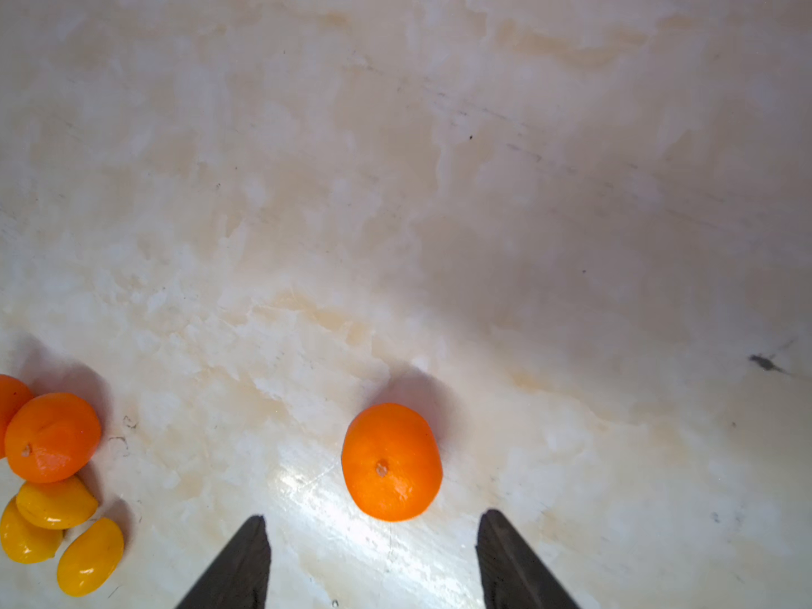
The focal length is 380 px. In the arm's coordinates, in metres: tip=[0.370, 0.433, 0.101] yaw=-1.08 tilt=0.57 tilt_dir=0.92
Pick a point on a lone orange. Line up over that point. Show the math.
Lone orange: pixel (391, 461)
Where the gripper would land: (404, 464)
Gap right in the picture ≈ -0.005 m
Gap up in the picture ≈ 0.001 m
Picture right, in the arm's axes = (cos(yaw), sin(yaw)) = (cos(-1.08), sin(-1.08)) = (0.471, -0.882)
Picture up, in the arm's axes = (-sin(yaw), cos(yaw)) = (0.882, 0.471)
Move = gap right × picture right + gap up × picture up = -0.005 × (0.471, -0.882) + 0.001 × (0.882, 0.471) = (-0.001, 0.005) m
Goal = tip + move = (0.370, 0.433) + (-0.001, 0.005) = (0.369, 0.438) m
Length of the move = √((-0.001)² + 0.005²) = 0.005 m
Lined up to begin with (within 0.02 m)? 0.005 < 0.02, so yes
